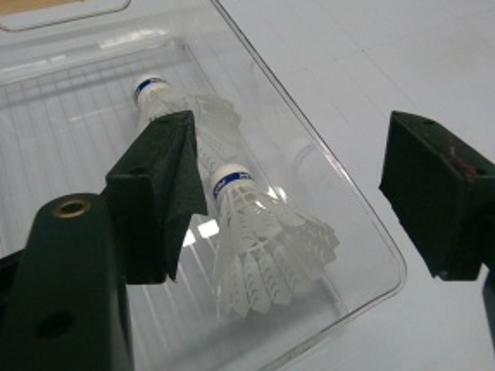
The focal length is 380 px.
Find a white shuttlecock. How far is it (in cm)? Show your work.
Position in the image: (161, 100)
Edges: (136, 85), (236, 153)
Apparent size = sqrt((236 - 136)^2 + (153 - 85)^2) = 121 px
True size: about 7.6 cm
Depth = focal length * true size / apparent size = 380 * 7.6 / 121 = 23.9 cm
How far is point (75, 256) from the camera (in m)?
0.063
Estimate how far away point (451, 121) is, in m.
0.291
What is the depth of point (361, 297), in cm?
20.8
